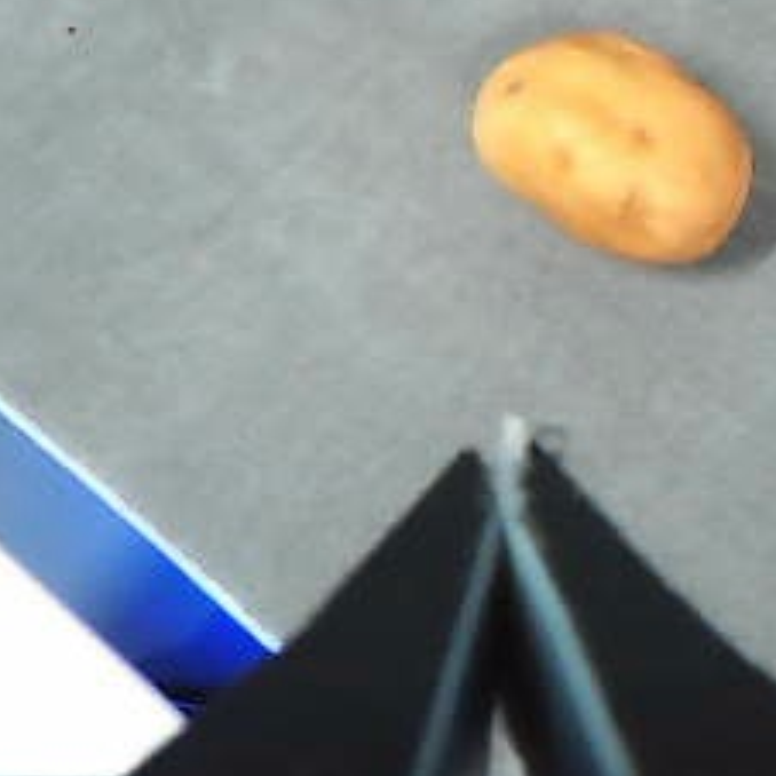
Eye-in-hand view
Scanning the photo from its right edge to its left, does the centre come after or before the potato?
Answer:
After
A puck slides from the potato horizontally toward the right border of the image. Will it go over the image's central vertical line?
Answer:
No
